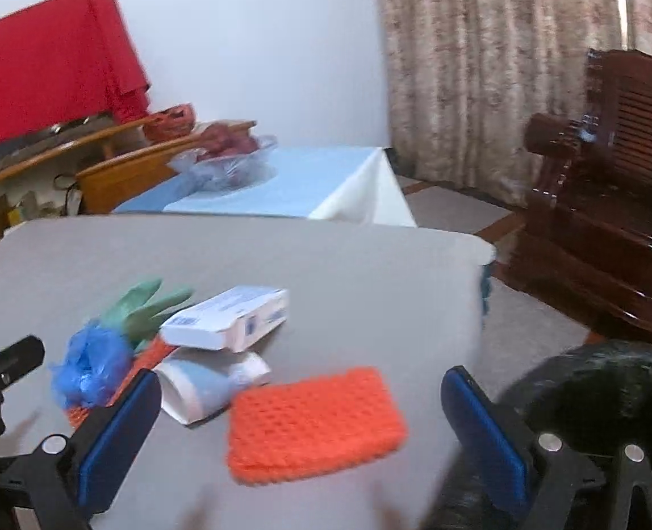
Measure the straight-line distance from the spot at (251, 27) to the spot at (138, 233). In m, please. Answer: 1.70 m
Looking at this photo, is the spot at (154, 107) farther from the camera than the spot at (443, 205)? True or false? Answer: false
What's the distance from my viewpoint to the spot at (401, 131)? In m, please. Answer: 2.41 m
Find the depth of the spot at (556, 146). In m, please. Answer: 0.89 m
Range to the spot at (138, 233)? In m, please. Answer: 0.60 m
